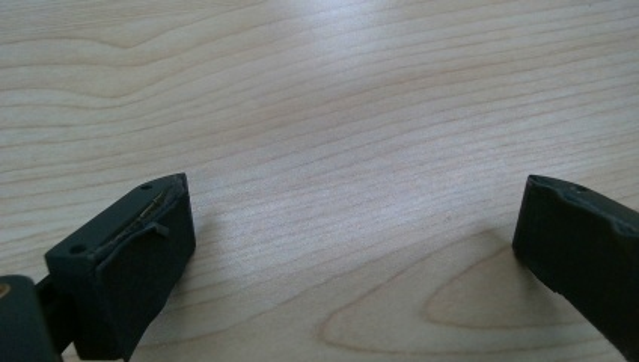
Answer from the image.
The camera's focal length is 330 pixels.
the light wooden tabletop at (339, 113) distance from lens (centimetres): 11
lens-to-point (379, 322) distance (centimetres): 9
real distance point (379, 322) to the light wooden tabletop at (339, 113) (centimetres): 7
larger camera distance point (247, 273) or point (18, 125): point (18, 125)
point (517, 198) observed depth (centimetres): 10
